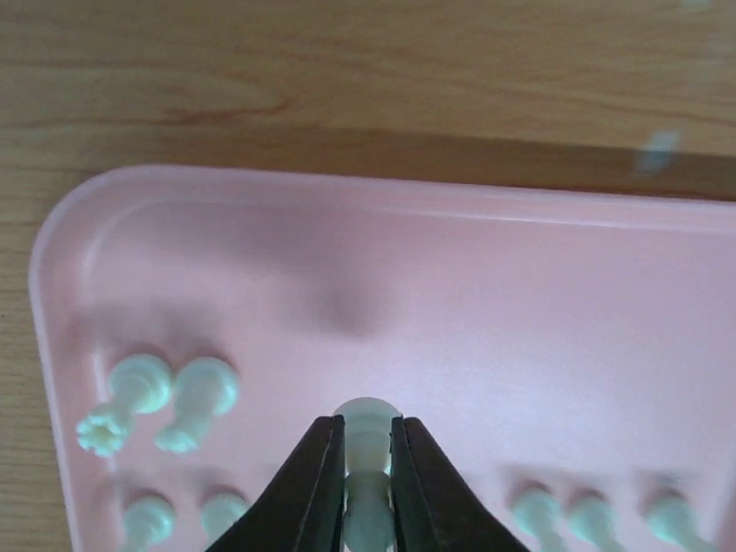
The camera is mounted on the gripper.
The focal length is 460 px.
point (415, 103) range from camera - 4.6 inches
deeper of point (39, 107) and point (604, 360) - point (604, 360)
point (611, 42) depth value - 4.5 inches
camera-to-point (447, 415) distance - 5.6 inches
